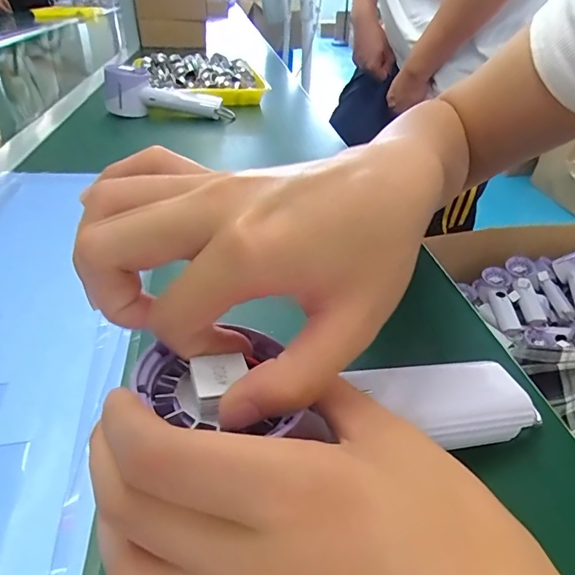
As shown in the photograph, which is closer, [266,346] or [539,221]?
[266,346]

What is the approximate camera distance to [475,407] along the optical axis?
0.662 ft

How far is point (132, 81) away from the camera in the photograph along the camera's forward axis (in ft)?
2.097

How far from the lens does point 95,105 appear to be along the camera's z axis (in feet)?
2.193

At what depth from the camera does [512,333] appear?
92.5 cm

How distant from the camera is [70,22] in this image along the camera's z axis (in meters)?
2.228

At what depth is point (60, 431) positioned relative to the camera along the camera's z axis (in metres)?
0.208

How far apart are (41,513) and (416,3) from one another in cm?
89.4

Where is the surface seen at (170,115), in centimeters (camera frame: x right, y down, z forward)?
(-18.1, -26.6, 68.0)

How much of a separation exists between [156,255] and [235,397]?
0.055 m

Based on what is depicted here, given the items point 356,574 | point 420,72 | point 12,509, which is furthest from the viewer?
point 420,72

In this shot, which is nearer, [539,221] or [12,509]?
[12,509]

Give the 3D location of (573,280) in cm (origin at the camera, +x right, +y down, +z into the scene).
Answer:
(63.1, -1.5, 97.4)

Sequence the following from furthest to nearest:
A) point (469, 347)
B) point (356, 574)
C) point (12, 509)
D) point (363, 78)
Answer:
point (363, 78) > point (469, 347) > point (12, 509) > point (356, 574)

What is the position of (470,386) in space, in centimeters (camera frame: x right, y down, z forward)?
(8.8, 4.7, 21.1)

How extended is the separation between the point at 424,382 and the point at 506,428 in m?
0.042

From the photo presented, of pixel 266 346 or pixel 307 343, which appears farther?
pixel 266 346

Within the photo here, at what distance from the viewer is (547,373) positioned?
344mm

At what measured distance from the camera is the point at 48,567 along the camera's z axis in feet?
0.530

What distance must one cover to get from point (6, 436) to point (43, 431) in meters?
0.016

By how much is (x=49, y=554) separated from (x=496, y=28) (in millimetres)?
856

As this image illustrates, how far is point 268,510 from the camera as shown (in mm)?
109

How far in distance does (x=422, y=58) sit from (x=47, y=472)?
799mm
